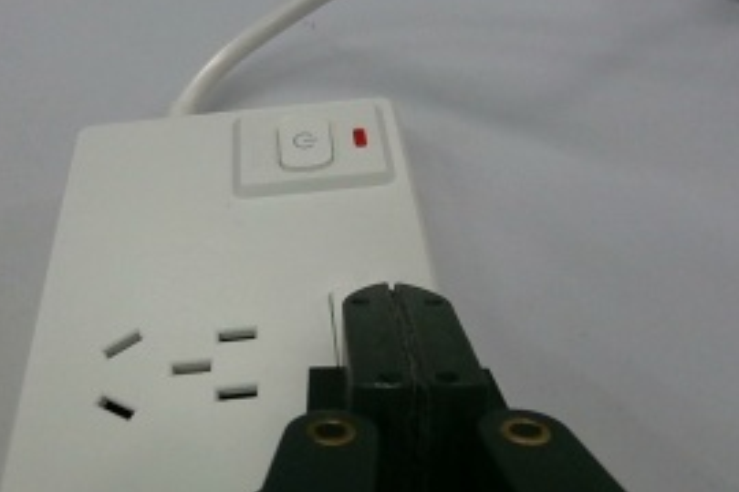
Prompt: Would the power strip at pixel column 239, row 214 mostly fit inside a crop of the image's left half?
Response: Yes

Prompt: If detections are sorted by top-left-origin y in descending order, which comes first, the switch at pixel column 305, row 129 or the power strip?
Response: The power strip

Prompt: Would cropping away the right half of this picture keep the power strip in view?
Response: Yes

